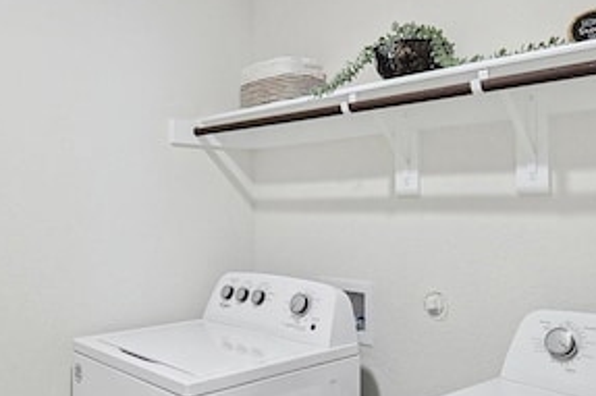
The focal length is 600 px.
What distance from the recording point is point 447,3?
1865 millimetres

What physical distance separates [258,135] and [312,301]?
2.43ft

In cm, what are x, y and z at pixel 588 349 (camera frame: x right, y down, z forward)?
(64, 34, 135)

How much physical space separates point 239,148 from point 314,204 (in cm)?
43

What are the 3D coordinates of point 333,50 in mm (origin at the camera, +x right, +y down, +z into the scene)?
(124, -534, 2205)

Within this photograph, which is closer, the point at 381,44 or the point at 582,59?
the point at 582,59

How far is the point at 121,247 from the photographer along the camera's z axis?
2067 millimetres

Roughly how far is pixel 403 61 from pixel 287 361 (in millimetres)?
892

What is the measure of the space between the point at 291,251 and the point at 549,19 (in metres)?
1.18

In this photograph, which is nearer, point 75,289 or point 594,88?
point 594,88

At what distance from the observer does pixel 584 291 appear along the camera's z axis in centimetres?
154

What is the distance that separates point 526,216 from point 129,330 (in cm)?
133

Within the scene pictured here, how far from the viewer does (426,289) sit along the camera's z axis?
186 cm

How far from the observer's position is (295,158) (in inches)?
91.2

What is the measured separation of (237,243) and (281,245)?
0.63ft

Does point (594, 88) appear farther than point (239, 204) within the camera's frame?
No

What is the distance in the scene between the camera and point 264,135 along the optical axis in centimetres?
229

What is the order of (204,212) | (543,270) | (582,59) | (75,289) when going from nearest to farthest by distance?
(582,59), (543,270), (75,289), (204,212)

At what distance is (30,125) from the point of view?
6.10ft

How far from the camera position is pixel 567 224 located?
1.58 metres

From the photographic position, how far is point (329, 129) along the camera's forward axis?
2.11m

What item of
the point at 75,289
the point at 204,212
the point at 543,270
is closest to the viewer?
the point at 543,270

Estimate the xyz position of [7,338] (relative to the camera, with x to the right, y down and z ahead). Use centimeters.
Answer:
(-89, 43, 179)
